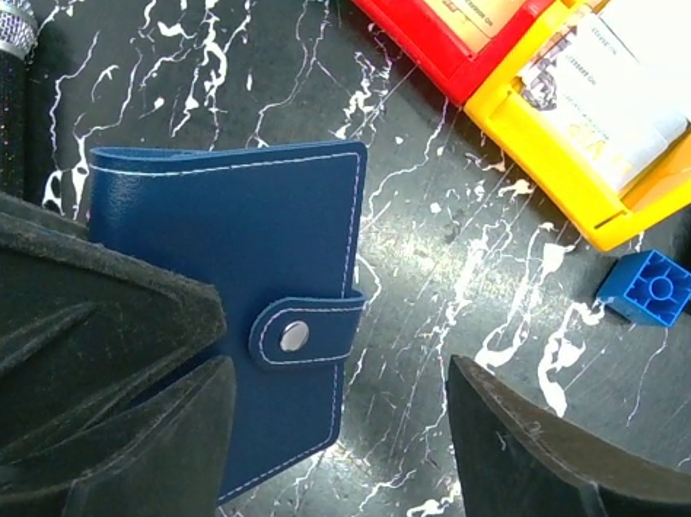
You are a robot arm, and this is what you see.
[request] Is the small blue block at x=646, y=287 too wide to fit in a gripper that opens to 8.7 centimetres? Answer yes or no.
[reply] No
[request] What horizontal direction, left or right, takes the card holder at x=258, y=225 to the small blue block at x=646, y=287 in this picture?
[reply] Right
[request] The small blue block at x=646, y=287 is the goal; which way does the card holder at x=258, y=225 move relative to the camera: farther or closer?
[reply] Farther
